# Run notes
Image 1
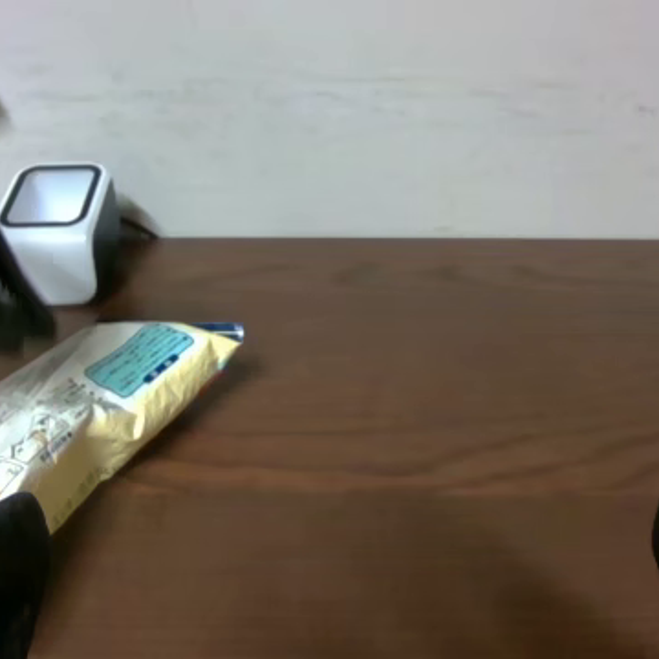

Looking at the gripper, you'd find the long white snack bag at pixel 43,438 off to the left in this shot.
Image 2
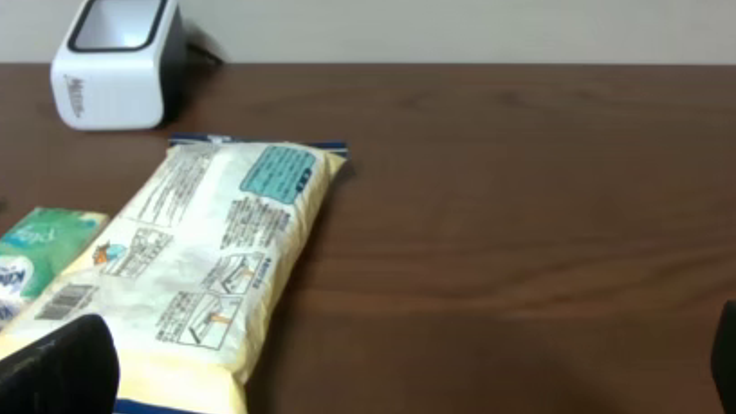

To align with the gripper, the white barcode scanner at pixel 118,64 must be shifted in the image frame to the right.
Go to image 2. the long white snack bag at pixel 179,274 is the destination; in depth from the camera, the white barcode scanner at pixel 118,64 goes closer
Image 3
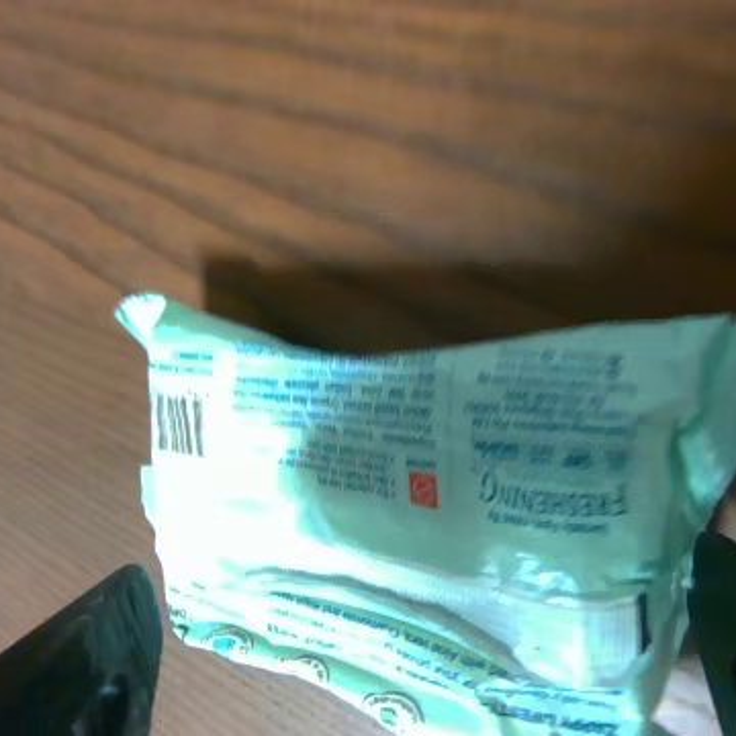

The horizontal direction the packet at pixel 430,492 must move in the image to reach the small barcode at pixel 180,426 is left.
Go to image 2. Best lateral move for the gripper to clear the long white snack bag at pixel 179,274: right.
